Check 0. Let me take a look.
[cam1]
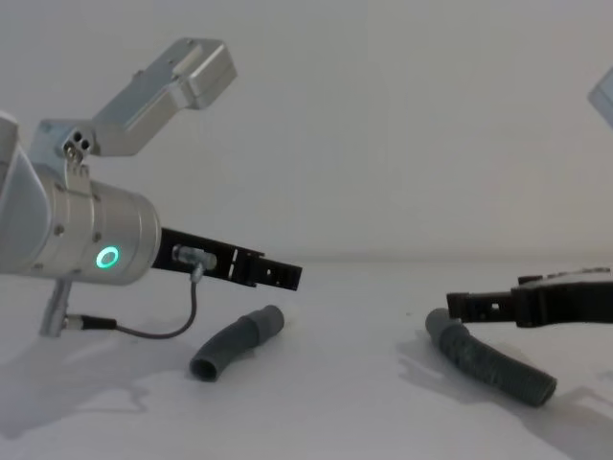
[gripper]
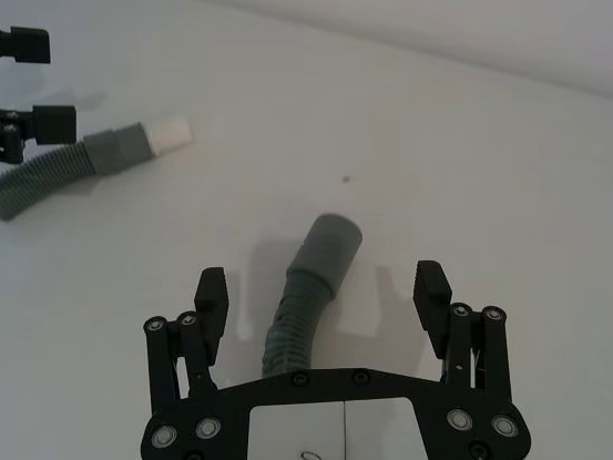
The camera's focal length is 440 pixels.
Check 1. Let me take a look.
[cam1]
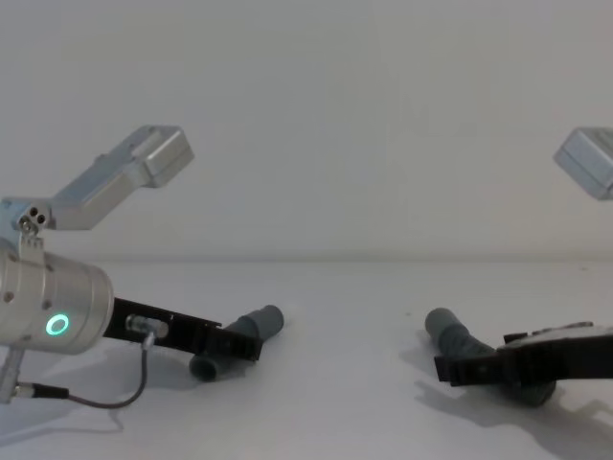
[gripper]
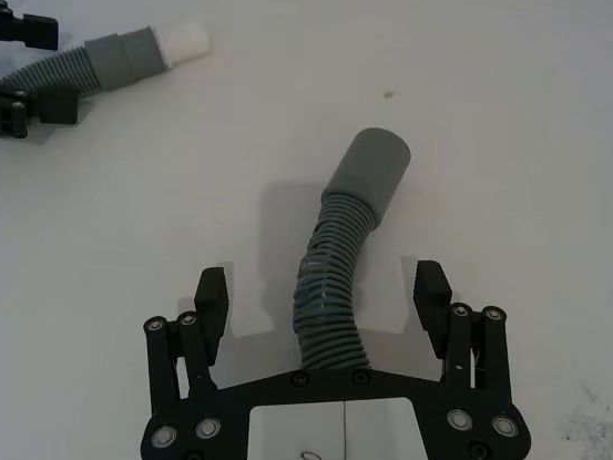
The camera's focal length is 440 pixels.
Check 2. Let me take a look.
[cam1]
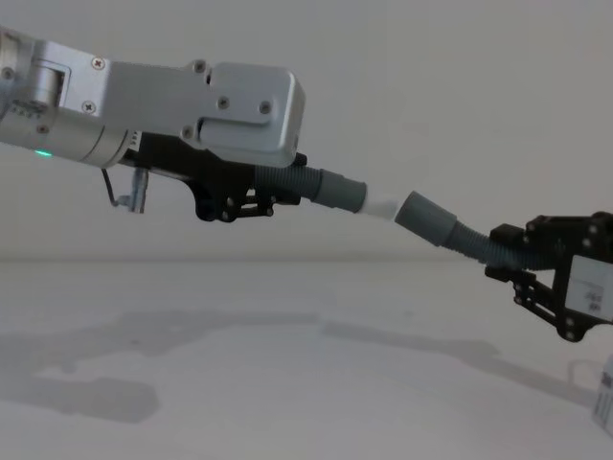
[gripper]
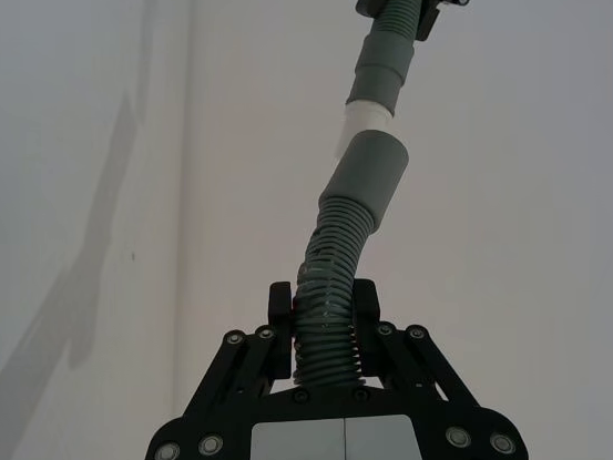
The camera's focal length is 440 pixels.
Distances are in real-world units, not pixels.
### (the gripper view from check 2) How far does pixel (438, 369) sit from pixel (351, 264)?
Somewhere around 1.9 inches.

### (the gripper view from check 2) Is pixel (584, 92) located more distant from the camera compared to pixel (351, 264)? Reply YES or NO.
YES

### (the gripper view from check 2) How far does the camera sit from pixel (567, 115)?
About 23.1 inches.

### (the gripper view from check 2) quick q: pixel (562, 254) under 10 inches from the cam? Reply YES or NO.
NO

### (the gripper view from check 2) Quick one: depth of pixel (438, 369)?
Somewhere near 5.3 inches.

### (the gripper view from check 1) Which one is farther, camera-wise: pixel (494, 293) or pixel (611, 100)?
Pixel (611, 100), it's more distant.

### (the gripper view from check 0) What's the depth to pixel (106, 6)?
I'd estimate 16.3 inches.

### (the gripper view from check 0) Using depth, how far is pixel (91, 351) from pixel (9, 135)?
4.3 inches or so.

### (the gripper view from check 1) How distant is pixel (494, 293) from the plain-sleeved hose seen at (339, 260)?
Somewhere around 2.9 inches.

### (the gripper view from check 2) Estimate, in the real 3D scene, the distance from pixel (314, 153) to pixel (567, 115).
~14.1 inches

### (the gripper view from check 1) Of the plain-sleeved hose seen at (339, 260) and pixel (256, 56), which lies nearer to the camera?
The plain-sleeved hose seen at (339, 260) is nearer the lens.

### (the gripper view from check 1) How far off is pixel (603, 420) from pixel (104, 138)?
approx 10.2 inches

